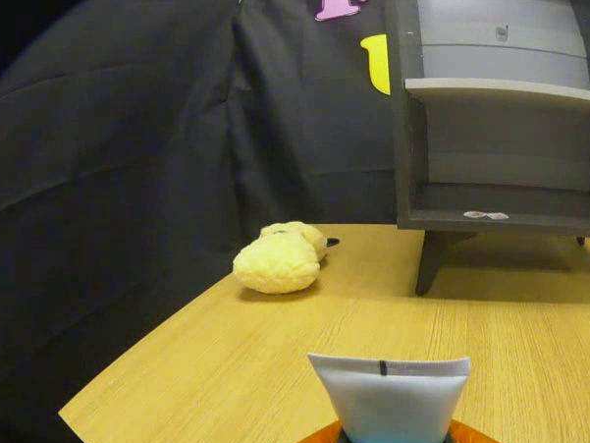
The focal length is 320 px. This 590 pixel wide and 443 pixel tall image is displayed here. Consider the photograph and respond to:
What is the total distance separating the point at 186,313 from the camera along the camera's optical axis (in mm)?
482

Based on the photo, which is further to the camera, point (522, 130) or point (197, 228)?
point (197, 228)

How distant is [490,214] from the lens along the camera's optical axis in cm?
35.4

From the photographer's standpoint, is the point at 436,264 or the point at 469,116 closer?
the point at 436,264

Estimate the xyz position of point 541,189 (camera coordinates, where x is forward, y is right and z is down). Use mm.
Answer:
(467, 437, -95)

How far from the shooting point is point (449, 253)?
497 millimetres

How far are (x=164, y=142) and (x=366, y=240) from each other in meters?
0.681

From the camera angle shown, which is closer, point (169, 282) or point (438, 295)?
point (438, 295)

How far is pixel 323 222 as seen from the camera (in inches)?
38.12

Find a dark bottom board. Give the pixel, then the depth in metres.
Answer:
(530, 208), 0.363 metres

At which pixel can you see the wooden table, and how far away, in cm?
[569,372], 17.9 cm

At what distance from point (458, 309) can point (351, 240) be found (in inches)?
13.36

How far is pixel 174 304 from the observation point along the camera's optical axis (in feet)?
2.825

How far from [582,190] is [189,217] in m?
0.978

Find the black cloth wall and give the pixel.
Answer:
(137, 166)

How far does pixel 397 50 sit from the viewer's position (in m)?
0.336

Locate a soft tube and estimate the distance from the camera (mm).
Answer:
(391, 412), 81 mm

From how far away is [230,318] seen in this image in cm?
43.5

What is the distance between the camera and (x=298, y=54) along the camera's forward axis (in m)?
0.942

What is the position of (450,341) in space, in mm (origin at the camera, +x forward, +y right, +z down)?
(282, 157, 141)

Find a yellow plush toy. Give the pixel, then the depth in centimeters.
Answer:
(281,259), 44.8 centimeters

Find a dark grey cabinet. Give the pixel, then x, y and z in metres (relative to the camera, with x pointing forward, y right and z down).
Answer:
[519,87], at (0.284, 0.236, -0.202)

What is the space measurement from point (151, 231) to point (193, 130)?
1.200 feet
